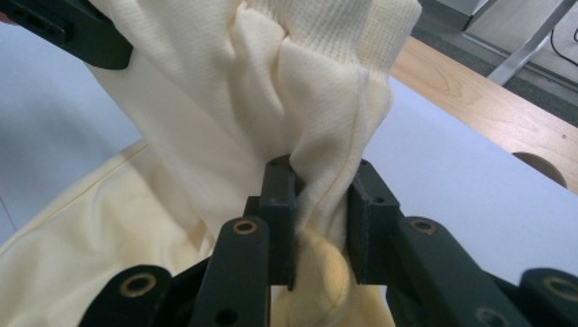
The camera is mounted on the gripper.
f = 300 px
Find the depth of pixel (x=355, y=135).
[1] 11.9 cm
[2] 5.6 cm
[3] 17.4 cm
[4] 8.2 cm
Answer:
[4] 8.2 cm
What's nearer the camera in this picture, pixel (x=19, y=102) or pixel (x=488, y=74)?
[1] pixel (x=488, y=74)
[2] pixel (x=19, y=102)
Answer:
[2] pixel (x=19, y=102)
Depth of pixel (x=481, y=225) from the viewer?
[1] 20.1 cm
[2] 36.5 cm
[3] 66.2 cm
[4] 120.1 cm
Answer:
[1] 20.1 cm
